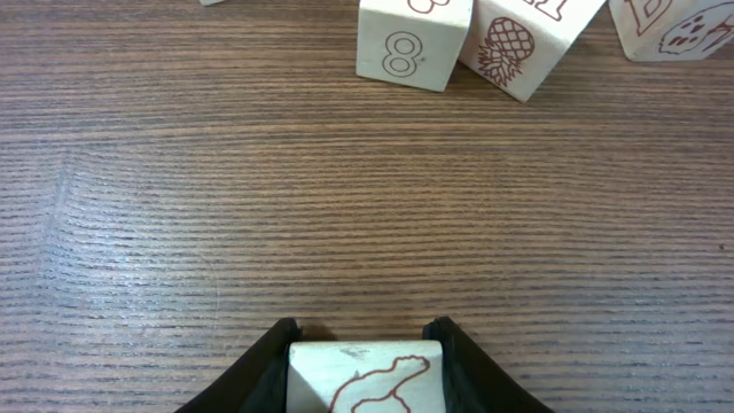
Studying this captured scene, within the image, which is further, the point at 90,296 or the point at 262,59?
the point at 262,59

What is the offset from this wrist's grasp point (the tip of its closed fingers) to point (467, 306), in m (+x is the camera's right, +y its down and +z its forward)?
(0.030, -0.005, 0.011)

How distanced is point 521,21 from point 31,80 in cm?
15.7

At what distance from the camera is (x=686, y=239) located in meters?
0.116

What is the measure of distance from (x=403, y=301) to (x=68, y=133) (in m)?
0.118

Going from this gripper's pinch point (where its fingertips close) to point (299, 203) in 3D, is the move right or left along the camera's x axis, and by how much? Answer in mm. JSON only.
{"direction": "left", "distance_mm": 20}

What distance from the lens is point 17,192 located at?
0.363 feet

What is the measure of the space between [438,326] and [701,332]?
3.23 inches

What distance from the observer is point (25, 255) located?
10.5cm

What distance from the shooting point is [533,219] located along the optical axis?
0.379 ft

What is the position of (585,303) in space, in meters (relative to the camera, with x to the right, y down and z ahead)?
(0.064, 0.028, 0.108)

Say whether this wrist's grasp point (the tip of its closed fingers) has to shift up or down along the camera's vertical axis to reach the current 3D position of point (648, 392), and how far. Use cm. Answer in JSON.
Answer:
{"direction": "down", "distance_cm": 1.7}

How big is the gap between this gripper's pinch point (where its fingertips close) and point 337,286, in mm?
18

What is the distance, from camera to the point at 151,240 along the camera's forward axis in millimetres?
108

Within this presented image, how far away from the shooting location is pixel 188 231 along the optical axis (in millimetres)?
110

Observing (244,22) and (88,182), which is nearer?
(88,182)

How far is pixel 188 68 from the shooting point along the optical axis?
0.418 ft

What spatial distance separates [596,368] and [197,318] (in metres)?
0.112

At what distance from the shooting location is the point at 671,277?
0.112 metres

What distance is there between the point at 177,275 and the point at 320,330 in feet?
0.144

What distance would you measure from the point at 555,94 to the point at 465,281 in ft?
0.248

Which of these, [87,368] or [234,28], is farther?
[234,28]

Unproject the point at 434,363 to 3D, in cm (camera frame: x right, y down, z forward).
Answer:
(1.3, 3.1, 7.5)

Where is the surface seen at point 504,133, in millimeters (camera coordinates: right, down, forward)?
(46, -25, 125)

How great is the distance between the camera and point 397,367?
7.4 cm
